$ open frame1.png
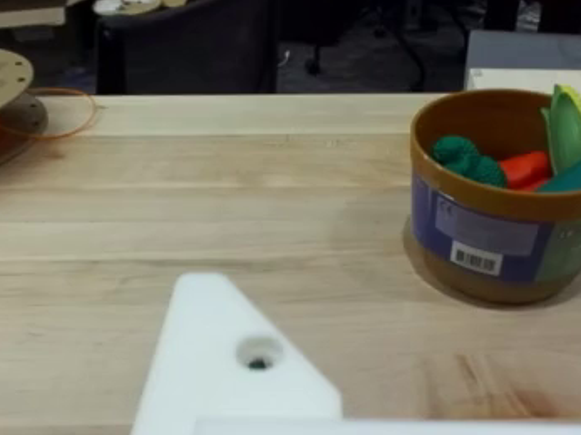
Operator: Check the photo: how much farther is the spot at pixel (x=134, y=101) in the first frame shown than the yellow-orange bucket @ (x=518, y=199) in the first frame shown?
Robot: 32.9 centimetres
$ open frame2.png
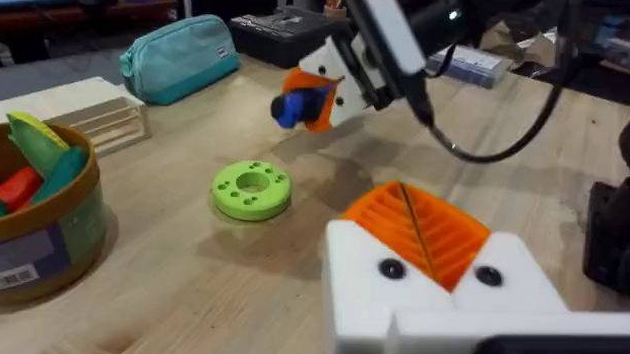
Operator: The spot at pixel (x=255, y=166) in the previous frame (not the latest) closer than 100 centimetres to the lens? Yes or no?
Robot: Yes
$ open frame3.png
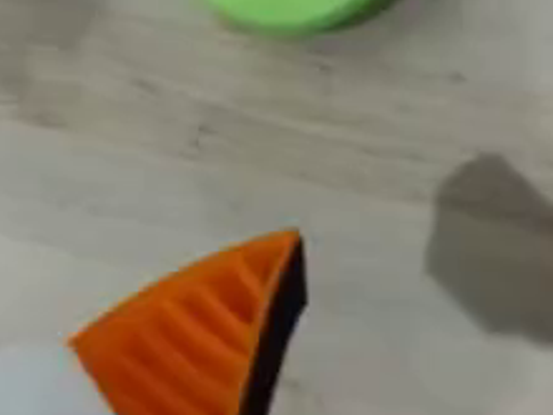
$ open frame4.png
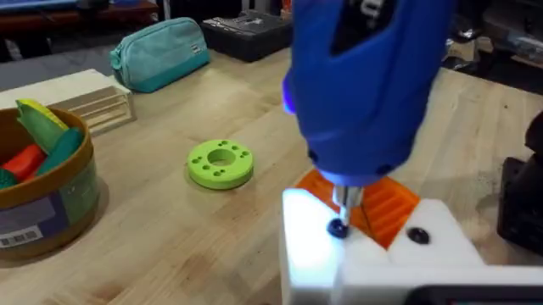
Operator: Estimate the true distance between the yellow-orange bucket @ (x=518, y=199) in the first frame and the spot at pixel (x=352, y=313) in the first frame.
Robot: 13.2 centimetres
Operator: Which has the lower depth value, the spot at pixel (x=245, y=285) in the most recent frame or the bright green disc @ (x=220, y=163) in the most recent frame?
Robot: The spot at pixel (x=245, y=285) in the most recent frame
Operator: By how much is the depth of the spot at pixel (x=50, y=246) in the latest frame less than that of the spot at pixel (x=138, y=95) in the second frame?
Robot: 26.0 centimetres
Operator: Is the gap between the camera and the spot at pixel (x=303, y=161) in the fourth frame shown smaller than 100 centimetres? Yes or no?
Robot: Yes
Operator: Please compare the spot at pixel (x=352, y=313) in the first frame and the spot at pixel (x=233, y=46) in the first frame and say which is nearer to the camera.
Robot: The spot at pixel (x=352, y=313) in the first frame
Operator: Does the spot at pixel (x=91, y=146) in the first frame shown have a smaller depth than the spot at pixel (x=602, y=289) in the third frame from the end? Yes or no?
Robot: No
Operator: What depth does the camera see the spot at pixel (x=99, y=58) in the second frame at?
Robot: 135.6 centimetres
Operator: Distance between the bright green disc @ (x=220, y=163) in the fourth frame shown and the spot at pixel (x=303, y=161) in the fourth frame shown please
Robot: 12.4 centimetres
